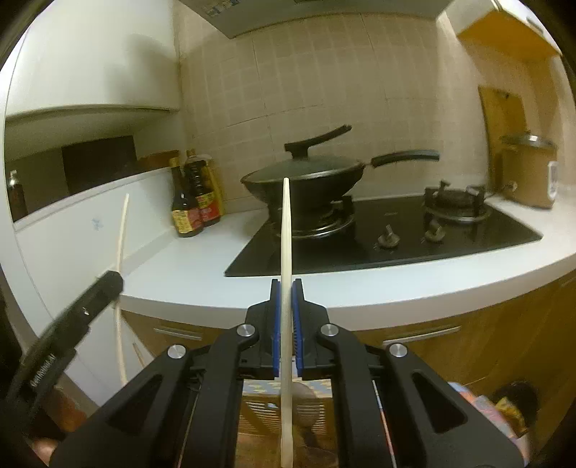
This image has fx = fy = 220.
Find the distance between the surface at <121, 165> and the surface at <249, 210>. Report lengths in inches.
26.6 inches.
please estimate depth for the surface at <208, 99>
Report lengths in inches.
29.5 inches.
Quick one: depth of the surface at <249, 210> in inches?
35.3 inches.
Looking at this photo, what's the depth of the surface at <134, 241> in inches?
21.4 inches.
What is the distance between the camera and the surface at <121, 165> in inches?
31.1 inches.
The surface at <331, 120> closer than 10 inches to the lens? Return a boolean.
False
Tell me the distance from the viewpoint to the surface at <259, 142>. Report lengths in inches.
31.2 inches.
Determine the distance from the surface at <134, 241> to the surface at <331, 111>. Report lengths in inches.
30.9 inches.
